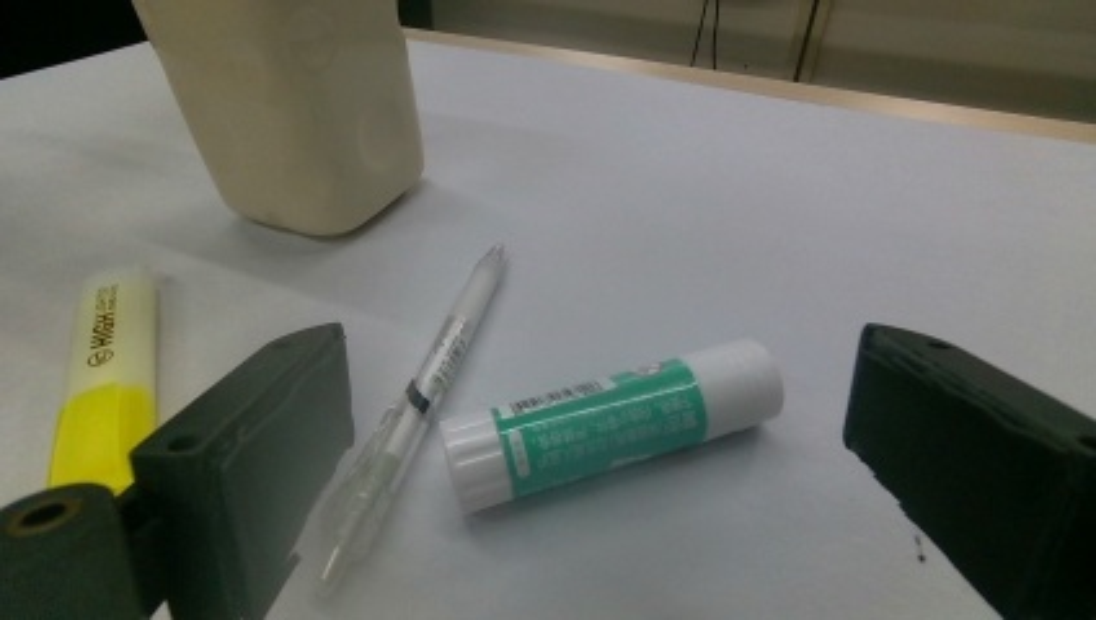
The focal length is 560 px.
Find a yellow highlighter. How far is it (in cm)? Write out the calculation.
Pixel: (107, 412)
Edge pixels: (69, 372), (153, 386)
Apparent size = √((153 - 69)² + (386 - 372)²) = 85 px
Physical size ≈ 2.7 cm
Depth = focal length · physical size / apparent size = 560 · 2.7 / 85 = 17.8 cm
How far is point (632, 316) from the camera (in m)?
0.21
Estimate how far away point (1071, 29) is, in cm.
111.3
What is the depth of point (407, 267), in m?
0.24
